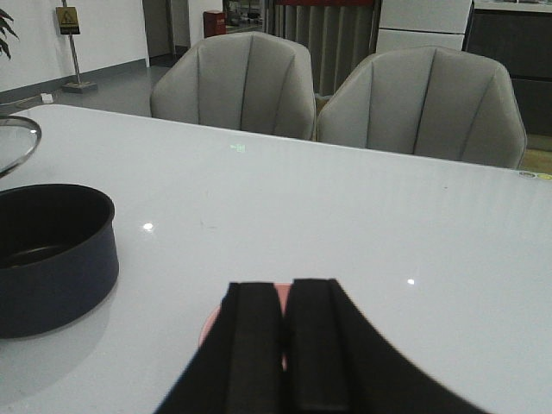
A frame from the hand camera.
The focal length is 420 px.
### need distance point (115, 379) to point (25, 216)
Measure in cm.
approx 24.3 cm

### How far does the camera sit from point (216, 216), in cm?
61.3 cm from the camera.

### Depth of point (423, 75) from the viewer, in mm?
About 1085 mm.

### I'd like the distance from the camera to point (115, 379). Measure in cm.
It's 36.5 cm away.

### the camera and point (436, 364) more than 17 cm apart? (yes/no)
yes

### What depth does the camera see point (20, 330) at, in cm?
Approximately 39.0 cm.

